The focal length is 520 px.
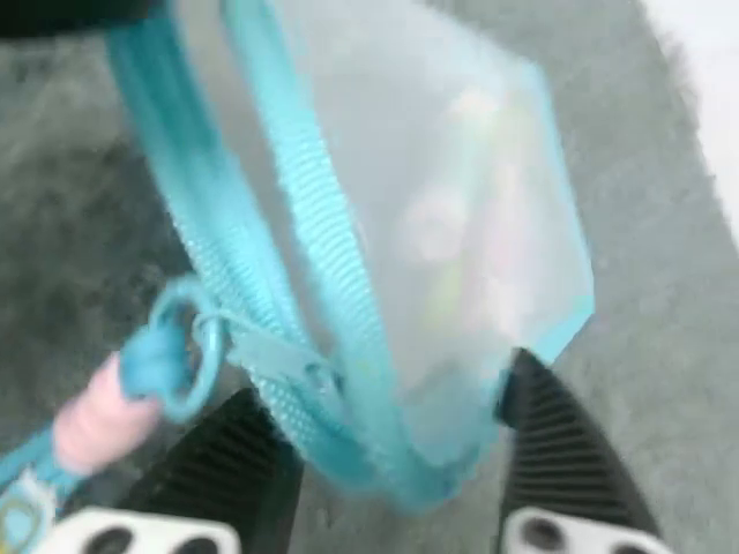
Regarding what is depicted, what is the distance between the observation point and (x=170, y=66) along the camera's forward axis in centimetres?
10.7

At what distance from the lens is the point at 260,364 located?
3.94 inches

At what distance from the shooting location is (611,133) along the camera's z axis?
33.8 centimetres

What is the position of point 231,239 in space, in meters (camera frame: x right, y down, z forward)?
(-0.029, -0.007, 0.103)

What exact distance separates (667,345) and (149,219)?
11.73 inches

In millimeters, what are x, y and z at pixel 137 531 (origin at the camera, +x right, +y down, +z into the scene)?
(-33, 35, 71)

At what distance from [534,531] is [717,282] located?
35.7 cm

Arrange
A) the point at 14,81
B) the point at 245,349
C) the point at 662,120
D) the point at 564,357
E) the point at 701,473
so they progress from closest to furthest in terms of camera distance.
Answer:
the point at 245,349
the point at 14,81
the point at 564,357
the point at 701,473
the point at 662,120

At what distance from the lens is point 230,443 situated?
0.316 feet

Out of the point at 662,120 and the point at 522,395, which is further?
the point at 662,120

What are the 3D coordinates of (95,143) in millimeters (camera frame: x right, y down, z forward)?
(-97, -46, 178)

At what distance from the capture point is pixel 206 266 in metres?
0.101

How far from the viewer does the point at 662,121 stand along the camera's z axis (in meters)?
0.368

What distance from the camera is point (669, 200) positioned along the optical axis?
352 millimetres

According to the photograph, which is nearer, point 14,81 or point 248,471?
point 248,471

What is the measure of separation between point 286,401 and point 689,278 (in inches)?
13.05

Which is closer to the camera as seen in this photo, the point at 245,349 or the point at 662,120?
the point at 245,349

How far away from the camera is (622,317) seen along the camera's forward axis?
11.99 inches

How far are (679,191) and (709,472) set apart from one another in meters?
0.184

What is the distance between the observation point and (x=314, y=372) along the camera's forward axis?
104 mm

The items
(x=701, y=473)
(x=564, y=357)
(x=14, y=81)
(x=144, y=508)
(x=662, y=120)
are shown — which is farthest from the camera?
(x=662, y=120)

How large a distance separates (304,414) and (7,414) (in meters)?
0.108

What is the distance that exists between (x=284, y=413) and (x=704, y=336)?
33.3 cm
